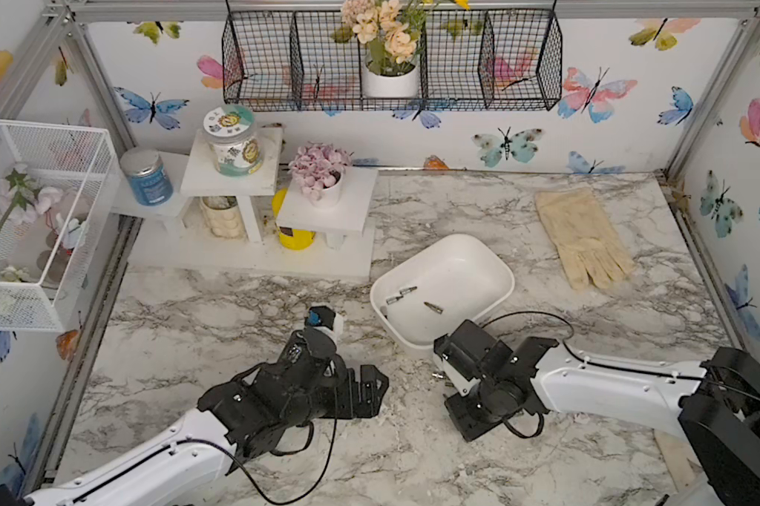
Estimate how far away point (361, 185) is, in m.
0.997
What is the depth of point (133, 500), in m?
0.477
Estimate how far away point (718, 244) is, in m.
1.133
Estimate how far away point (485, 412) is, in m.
0.752
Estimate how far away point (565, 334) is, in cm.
99.2
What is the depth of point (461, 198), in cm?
120.0
